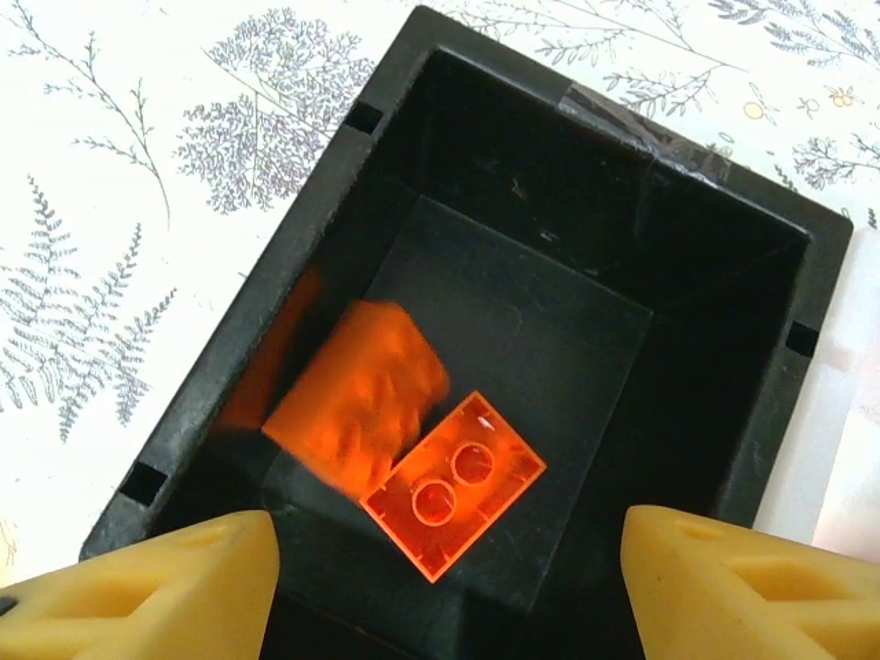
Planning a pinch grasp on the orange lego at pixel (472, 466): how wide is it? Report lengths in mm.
Maybe 31 mm.
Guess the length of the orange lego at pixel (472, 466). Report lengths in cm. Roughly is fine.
I'd guess 5 cm.
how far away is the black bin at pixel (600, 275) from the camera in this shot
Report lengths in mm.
It's roughly 196 mm from the lens.
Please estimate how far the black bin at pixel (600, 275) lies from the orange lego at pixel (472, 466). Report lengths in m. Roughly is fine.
~0.09 m
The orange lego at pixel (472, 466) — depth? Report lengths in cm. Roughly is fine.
I'd say 16 cm.
